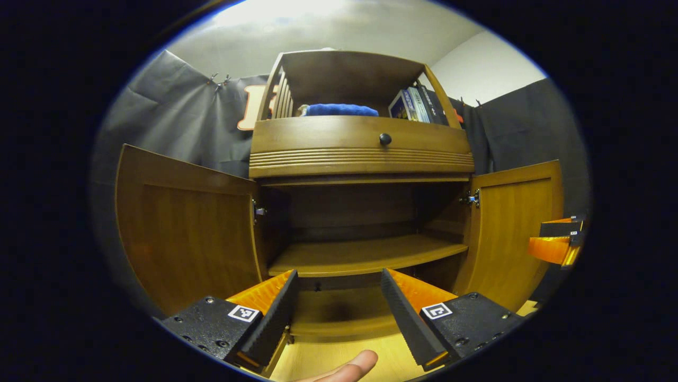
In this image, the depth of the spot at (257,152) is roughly 0.300 meters.
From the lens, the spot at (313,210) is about 0.676 meters away.
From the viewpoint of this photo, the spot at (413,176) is 0.332 meters away.
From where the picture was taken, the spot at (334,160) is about 0.310 meters away.
